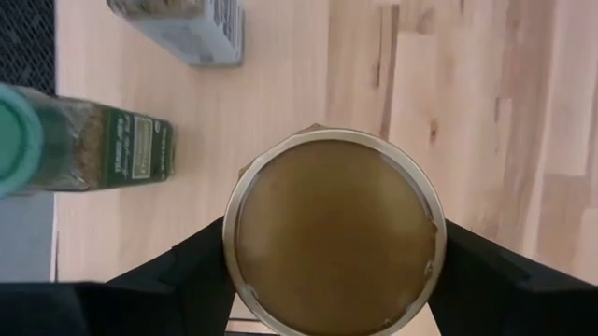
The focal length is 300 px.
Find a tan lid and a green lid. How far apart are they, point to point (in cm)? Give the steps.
Tan lid: pixel (334, 242), depth ≈ 7.8 cm
Green lid: pixel (21, 132), depth ≈ 10.8 cm
Offset across the image ≈ 11.4 cm
Depth offset = 10.8 - 7.8 = 3.0 cm
Distance = sqrt(offset across the image^2 + depth offset^2) = sqrt(11.4^2 + 3.0^2) = 11.8 cm
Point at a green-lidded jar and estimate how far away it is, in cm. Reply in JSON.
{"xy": [81, 146], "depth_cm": 13.1}
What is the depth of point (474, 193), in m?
0.346
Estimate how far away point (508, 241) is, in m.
0.345
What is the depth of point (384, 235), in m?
0.077
